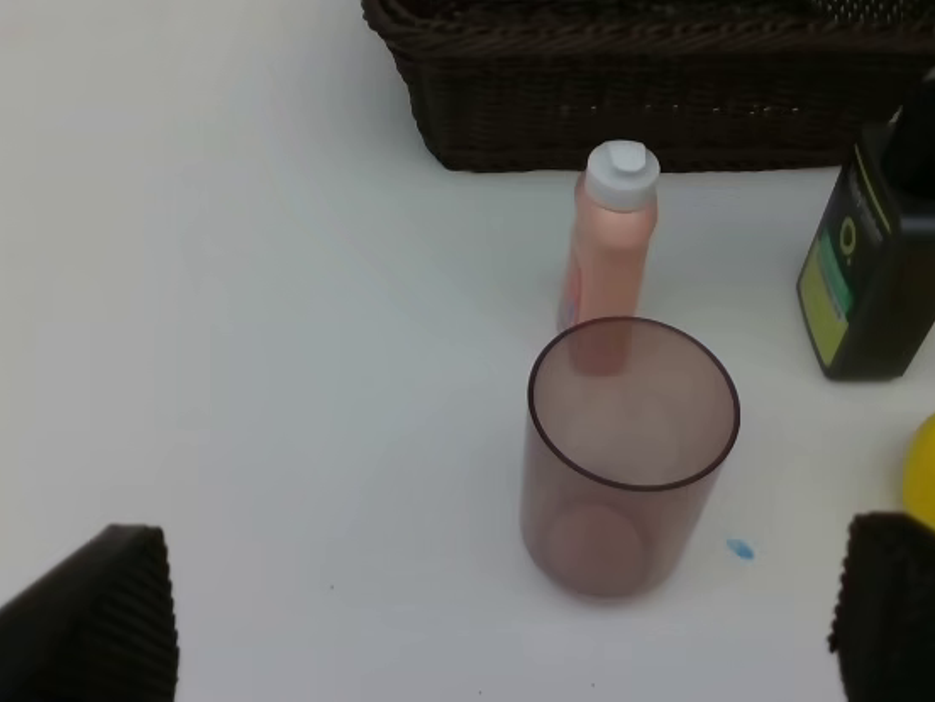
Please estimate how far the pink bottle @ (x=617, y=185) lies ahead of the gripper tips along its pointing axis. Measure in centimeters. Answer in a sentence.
Along the gripper's pointing direction, the pink bottle @ (x=617, y=185) lies ahead of the fingertips by 27.5 cm.
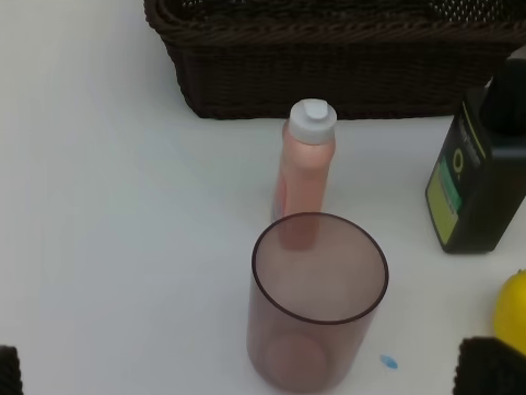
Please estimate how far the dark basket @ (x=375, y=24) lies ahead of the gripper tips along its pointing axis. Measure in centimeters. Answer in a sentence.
Along the gripper's pointing direction, the dark basket @ (x=375, y=24) lies ahead of the fingertips by 39.1 cm.
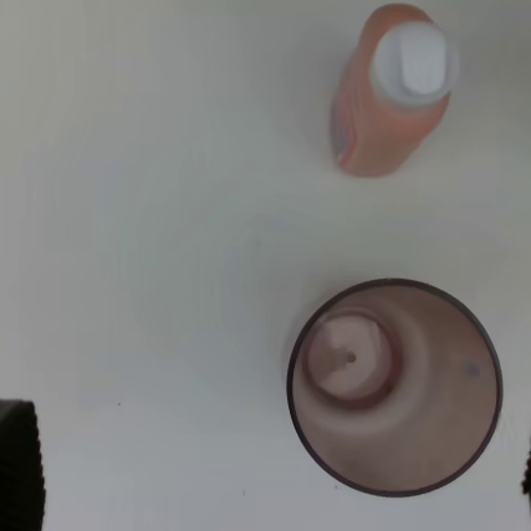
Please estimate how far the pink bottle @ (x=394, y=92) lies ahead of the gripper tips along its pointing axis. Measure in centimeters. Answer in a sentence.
Along the gripper's pointing direction, the pink bottle @ (x=394, y=92) lies ahead of the fingertips by 13.4 cm.
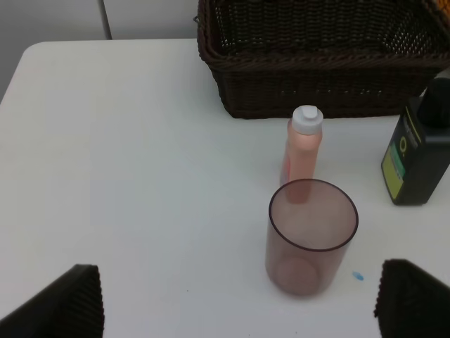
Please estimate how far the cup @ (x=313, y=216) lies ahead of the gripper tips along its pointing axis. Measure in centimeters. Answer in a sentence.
Along the gripper's pointing direction, the cup @ (x=313, y=216) lies ahead of the fingertips by 23.8 cm.
